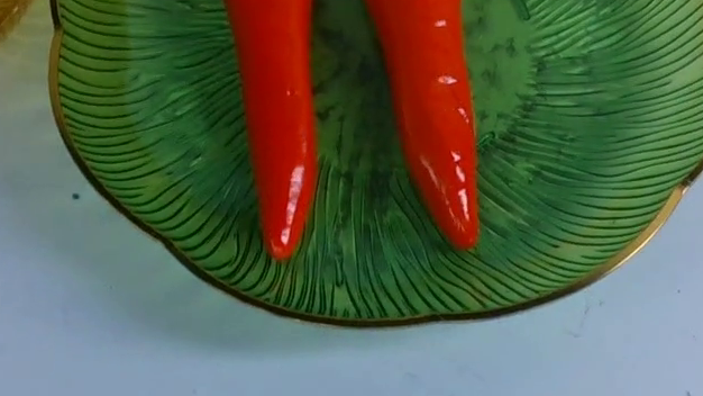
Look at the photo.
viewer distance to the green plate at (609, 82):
387 millimeters
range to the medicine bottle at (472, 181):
Medicine bottle not found
